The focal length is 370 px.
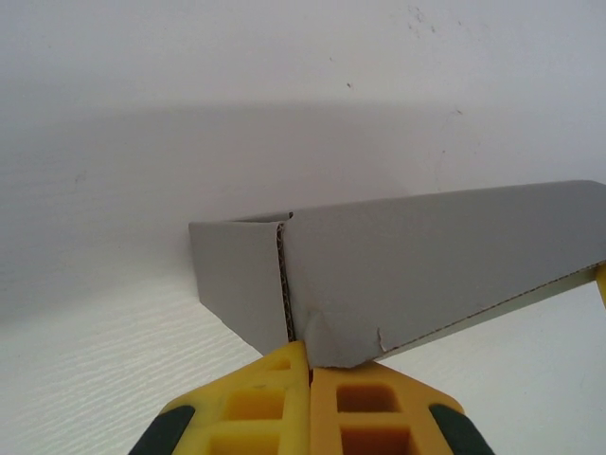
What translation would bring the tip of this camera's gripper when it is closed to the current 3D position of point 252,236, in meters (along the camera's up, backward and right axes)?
(0.032, -0.019, -0.016)

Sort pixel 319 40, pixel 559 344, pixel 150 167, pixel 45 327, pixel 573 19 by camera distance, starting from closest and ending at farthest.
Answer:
1. pixel 45 327
2. pixel 150 167
3. pixel 319 40
4. pixel 559 344
5. pixel 573 19

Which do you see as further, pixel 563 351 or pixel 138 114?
pixel 563 351

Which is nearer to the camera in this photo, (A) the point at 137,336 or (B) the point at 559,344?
(A) the point at 137,336

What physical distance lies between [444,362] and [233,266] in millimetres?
172

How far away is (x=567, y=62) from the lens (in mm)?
363

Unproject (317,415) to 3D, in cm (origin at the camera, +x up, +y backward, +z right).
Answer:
(-3.1, -6.0, 0.3)

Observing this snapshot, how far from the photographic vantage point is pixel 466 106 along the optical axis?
0.285 meters

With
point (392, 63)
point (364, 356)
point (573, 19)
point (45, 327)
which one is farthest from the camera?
point (573, 19)

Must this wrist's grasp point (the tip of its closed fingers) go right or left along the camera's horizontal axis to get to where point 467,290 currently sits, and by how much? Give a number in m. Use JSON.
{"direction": "right", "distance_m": 0.044}

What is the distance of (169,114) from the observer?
0.600 ft

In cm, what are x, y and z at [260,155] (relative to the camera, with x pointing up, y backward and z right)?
(3.9, -20.2, -2.1)

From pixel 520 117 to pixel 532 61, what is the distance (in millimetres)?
66

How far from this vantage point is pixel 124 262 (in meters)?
0.165

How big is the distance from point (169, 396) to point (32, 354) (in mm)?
57

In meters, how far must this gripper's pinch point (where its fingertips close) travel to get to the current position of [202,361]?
0.097

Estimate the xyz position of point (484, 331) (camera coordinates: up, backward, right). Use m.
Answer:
(-0.072, -0.256, 0.128)

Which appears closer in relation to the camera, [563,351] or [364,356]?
[364,356]

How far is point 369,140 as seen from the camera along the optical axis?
237mm

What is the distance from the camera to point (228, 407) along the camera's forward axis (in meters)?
0.068

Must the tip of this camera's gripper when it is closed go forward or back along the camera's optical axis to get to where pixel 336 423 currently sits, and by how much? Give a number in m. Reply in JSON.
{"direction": "back", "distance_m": 0.035}

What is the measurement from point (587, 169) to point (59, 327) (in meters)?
0.433

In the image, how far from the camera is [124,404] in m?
0.156

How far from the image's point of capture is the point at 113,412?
0.505 ft

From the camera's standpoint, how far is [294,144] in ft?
0.695

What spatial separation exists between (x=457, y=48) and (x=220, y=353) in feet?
0.927

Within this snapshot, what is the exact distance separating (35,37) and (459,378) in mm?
296
